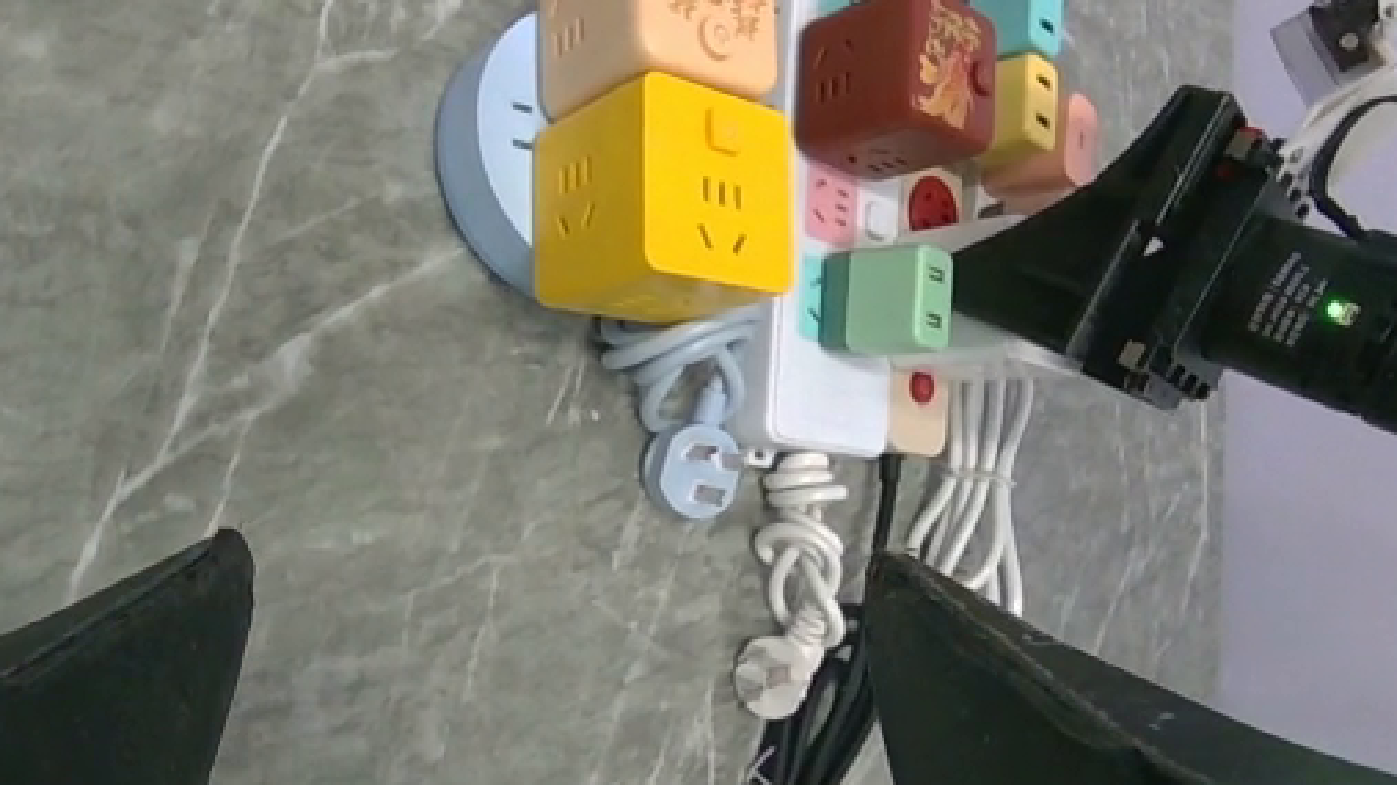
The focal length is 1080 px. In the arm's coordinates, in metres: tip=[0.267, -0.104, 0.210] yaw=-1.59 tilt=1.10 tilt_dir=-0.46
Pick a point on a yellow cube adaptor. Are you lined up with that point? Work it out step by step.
Yellow cube adaptor: pixel (665, 227)
Spot straight below the gripper: (124, 530)
Error right in the image ≈ 0.115 m
Error up in the image ≈ 0.087 m
Image right, in the arm's axes = (cos(yaw), sin(yaw)) = (cos(-1.59), sin(-1.59)) = (-0.019, -1.000)
Image up, in the arm's axes = (-sin(yaw), cos(yaw)) = (1.000, -0.019)
Move = error right × image right + error up × image up = 0.115 × (-0.019, -1.000) + 0.087 × (1.000, -0.019) = (0.085, -0.117) m
New position = tip + move = (0.267, -0.104) + (0.085, -0.117) = (0.352, -0.221) m
Distance to move = √(0.085² + (-0.117)²) = 0.145 m
Lined up (within 0.02 m)? 0.145 ≥ 0.02, so no
